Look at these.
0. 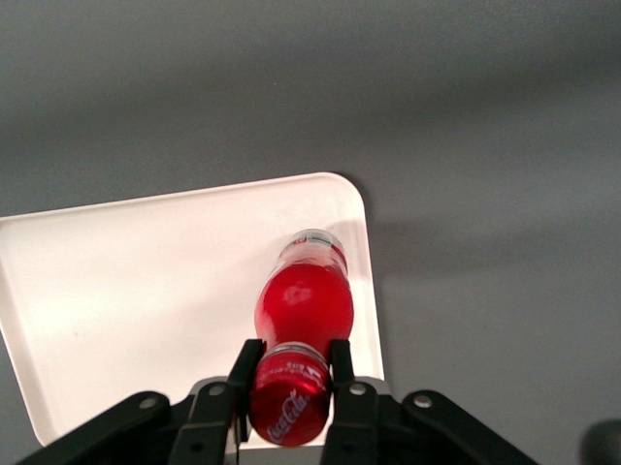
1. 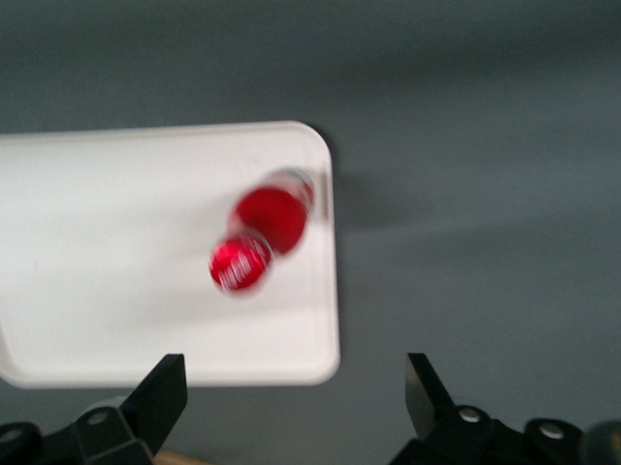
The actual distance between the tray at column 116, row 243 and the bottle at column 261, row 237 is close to 23.6 centimeters.
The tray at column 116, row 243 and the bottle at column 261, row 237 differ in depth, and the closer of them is the bottle.
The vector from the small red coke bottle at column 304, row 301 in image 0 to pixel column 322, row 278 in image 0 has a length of 1.8 centimeters.
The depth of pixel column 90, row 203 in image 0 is 34.3 centimeters.
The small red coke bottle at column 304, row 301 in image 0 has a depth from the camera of 16.8 centimeters.
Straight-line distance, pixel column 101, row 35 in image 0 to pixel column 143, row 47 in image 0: 3.7 centimeters.
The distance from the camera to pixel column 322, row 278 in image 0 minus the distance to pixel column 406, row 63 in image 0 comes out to -11.6 centimeters.
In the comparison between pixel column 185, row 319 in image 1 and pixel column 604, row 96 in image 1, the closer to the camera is pixel column 604, row 96 in image 1.
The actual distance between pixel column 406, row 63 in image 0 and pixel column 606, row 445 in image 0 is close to 39.8 centimeters.
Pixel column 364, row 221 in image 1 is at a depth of 35.3 centimeters.
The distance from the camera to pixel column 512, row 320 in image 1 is 37.9 centimeters.
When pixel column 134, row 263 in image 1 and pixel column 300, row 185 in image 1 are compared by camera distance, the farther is pixel column 134, row 263 in image 1.
